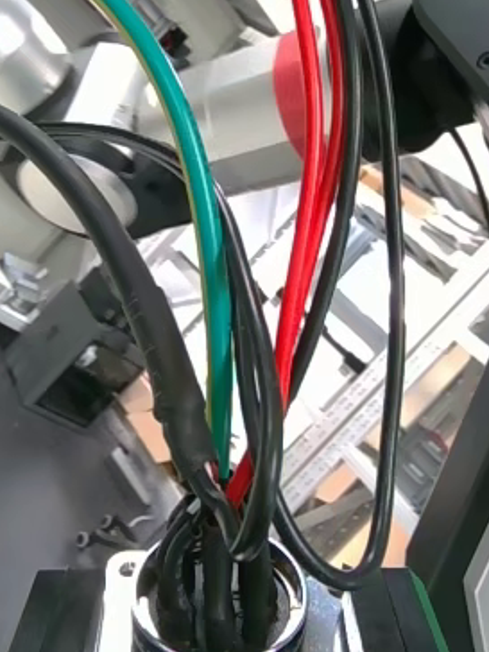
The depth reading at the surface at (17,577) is 6 ft.
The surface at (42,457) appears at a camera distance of 8 ft.
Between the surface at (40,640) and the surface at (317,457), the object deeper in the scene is the surface at (317,457).
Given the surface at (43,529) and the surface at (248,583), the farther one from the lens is the surface at (43,529).
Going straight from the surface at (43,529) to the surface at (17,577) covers 1 ft.
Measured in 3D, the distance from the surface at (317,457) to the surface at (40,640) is 9 ft.
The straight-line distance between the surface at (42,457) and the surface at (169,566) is 8 ft.
